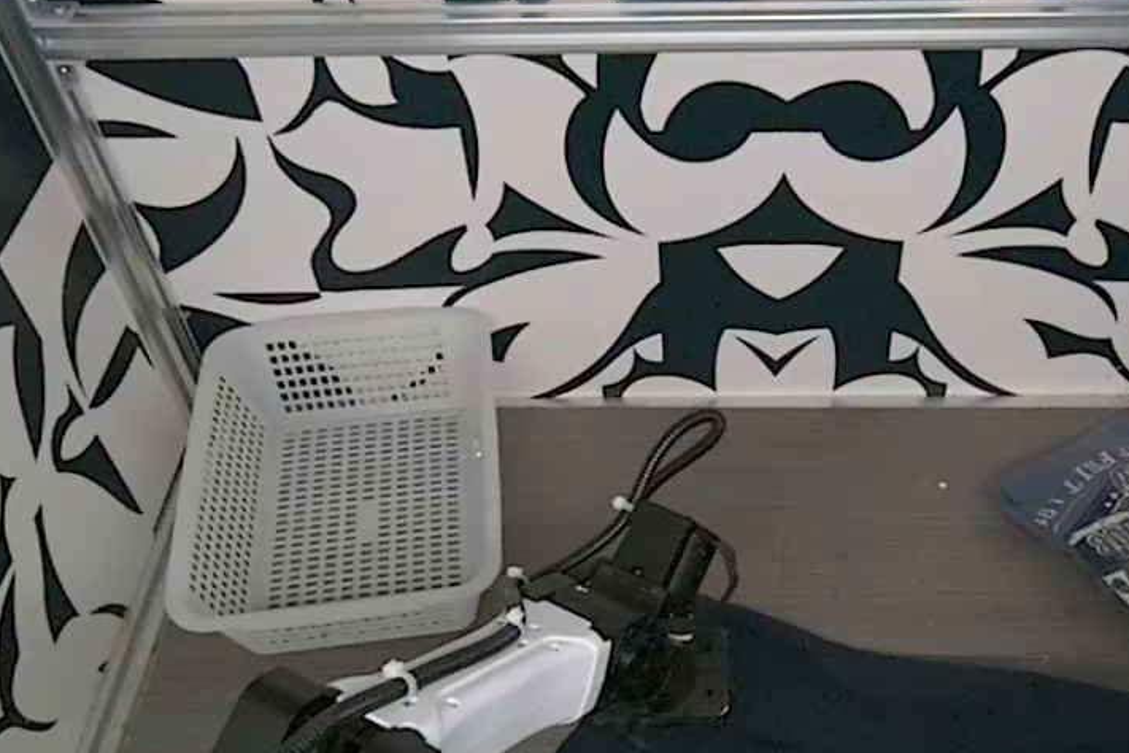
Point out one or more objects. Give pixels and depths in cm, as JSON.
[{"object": "white plastic laundry basket", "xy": [340, 469], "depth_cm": 117.0}]
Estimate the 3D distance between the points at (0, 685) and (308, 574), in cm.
25.4
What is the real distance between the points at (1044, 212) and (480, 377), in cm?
54.5
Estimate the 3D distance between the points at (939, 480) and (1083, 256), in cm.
25.5
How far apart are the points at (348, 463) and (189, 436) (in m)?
0.15
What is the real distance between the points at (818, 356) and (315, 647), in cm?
56.7
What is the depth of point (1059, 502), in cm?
110.7
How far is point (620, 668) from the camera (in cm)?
70.6
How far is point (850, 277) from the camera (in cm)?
116.5
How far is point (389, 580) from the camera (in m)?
1.09
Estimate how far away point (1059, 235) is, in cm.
114.0
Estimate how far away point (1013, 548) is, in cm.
111.8
